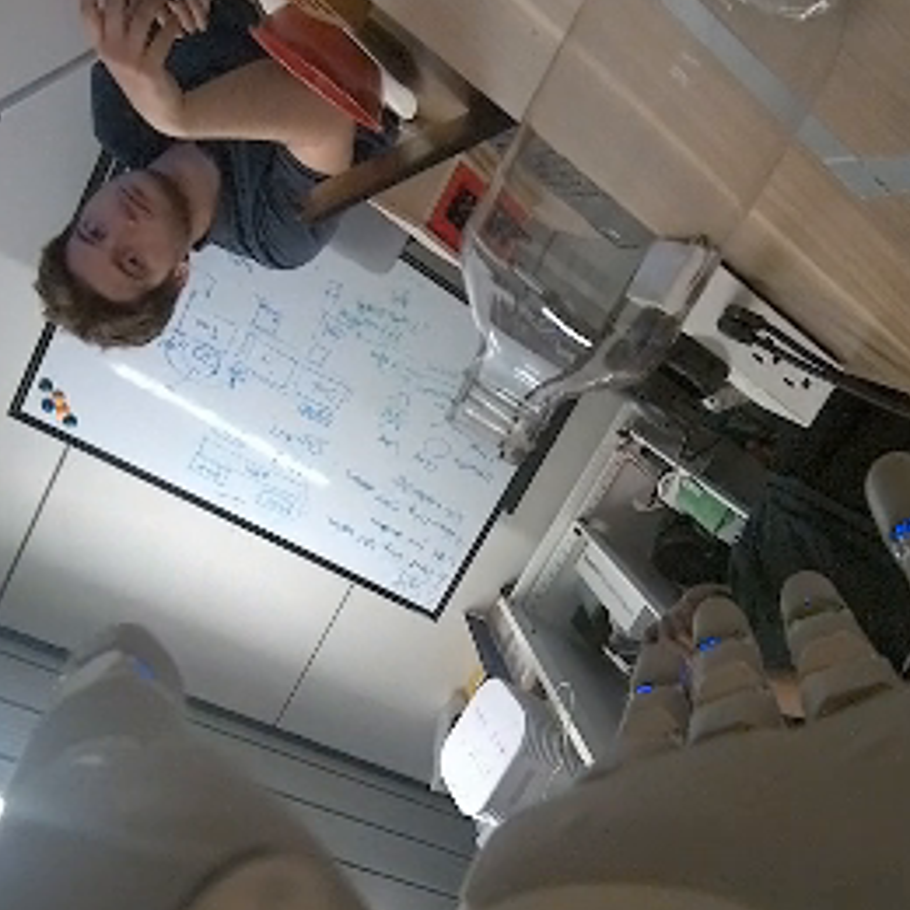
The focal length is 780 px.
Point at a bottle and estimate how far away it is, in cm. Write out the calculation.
Location: (694, 61)
Edges: (528, 105), (738, 217)
Size in pixels = √((738 − 528)² + (217 − 105)²) = 238 px
Real size ≈ 5.9 cm
Depth = focal length × real size / size in pixels = 780 × 5.9 / 238 = 19.3 cm
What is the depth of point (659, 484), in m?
2.205
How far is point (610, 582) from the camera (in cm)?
223.9
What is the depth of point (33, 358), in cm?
181.8
